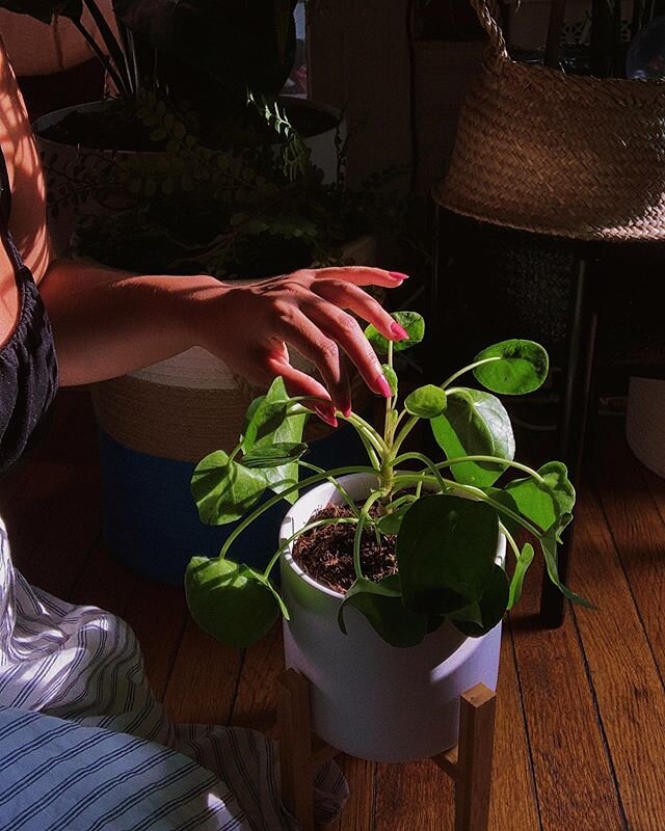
From the image, the width of the potted plant located at 388,548 is estimated at 1.1 ft.
To fit around the white ceramic pot located at 374,670, the fingers should spread 0.7 ft.
The length of the white planter located at 88,161 is about 1.2 ft.
From the camera's viewpoint, the farther of the white ceramic pot located at 374,670 and the black metal stand leg located at 572,421 is the black metal stand leg.
